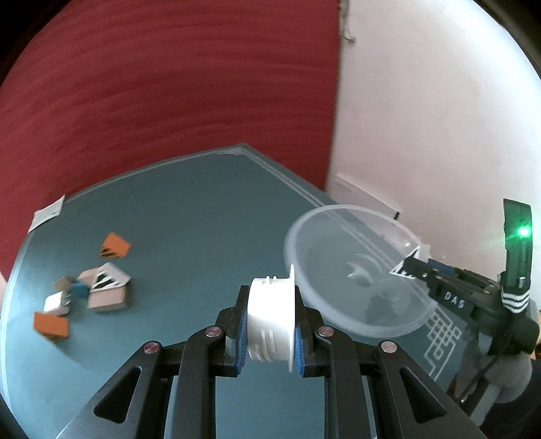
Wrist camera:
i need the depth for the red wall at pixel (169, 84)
0.421 m
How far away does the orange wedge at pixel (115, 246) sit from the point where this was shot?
0.249 m
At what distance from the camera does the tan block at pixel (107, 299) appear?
0.182 m
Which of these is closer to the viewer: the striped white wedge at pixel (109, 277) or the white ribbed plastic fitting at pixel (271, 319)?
the white ribbed plastic fitting
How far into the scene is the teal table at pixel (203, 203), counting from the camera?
0.354 m
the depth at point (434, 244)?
0.635 m
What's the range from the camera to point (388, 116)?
0.606 m
